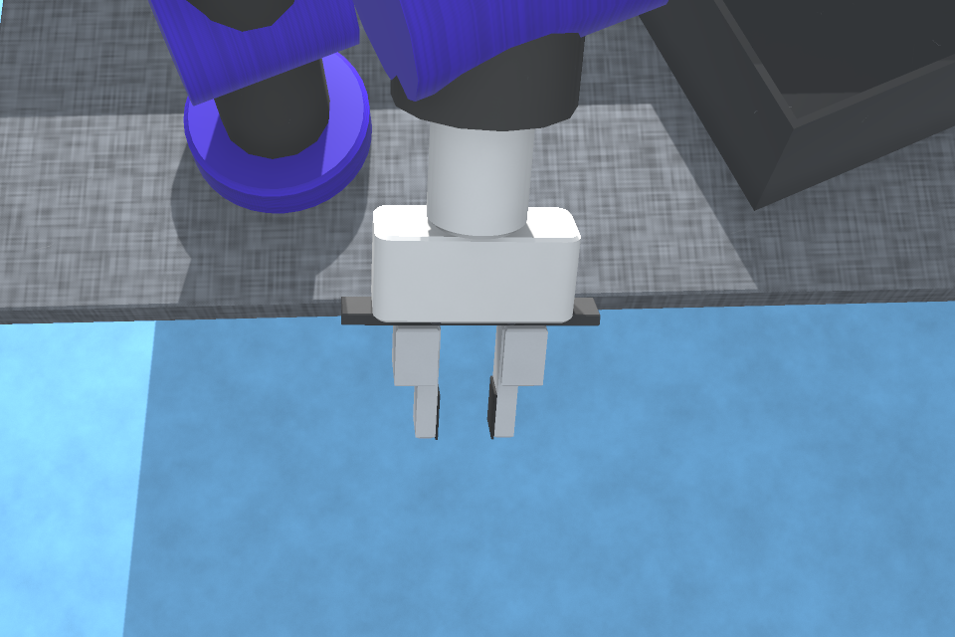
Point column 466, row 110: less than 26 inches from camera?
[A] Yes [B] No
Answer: [A]
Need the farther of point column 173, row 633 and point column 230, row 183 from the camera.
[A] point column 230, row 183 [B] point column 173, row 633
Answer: [B]
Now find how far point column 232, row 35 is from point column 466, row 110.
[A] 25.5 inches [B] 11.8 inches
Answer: [B]
